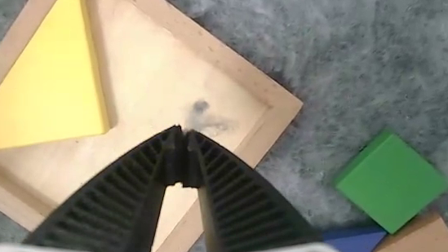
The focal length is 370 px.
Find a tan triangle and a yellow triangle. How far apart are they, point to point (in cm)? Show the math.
Tan triangle: pixel (424, 243), depth ~ 17.0 cm
Yellow triangle: pixel (49, 92), depth ~ 16.9 cm
Offset in the image plane ~ 18.6 cm
Depth offset = 17.0 - 16.9 = 0.1 cm
Total distance = sqrt(offset in the image plane**2 + depth offset**2) = sqrt(18.6**2 + 0.1**2) = 18.6 cm
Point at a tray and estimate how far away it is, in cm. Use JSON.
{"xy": [208, 55], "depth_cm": 17.0}
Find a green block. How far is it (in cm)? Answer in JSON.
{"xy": [389, 182], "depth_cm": 16.8}
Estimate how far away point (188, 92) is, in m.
0.173
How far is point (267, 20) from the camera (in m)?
0.172
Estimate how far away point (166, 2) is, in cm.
16.6
